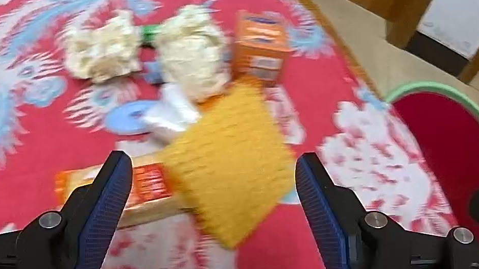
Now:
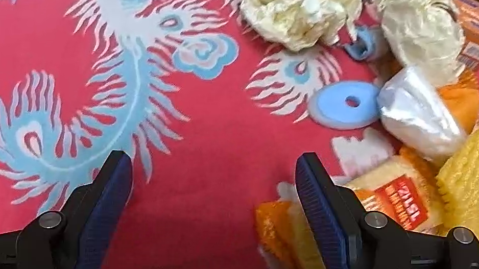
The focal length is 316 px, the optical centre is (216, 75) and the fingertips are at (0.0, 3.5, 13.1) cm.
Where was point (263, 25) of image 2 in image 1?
[74, 68]
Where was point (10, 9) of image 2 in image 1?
out of view
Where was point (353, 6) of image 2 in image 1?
[132, 45]
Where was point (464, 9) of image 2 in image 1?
[253, 29]
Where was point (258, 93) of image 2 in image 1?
[71, 114]
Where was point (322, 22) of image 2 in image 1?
[109, 61]
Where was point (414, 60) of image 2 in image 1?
[172, 79]
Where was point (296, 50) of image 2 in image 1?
[100, 82]
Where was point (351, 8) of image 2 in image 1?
[131, 48]
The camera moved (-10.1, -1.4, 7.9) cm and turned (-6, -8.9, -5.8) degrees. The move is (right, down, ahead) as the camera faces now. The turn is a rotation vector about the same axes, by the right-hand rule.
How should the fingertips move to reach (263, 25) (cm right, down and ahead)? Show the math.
Same point in image 1: (74, 68)
Lens distortion: too large to triangulate
Estimated depth ≈ 17.0 cm
Right of the camera = (x - centre x) * depth / focal length = (263 - 216) * 17.0 / 316 = 2.5 cm
Down from the camera = (y - centre y) * depth / focal length = (25 - 75) * 17.0 / 316 = -2.7 cm
From the fingertips = (right, down, depth) - fingertips = (2.5, -2.7, 17.0) - (0.0, 3.5, 13.1) = (2.5, -6.2, 3.9) cm
Is that point where the fingertips would close? no
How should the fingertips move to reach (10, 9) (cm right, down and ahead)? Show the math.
Same point in image 1: out of view, so can't triangulate
Estimated depth ≈ 19.0 cm
Right of the camera ≈ -14.9 cm
Down from the camera ≈ -4.8 cm
From the fingertips = (right, down, depth) - fingertips = (-14.9, -4.8, 19.0) - (0.0, 3.5, 13.1) = (-14.9, -8.3, 5.9) cm
Is that point where the fingertips would close? no
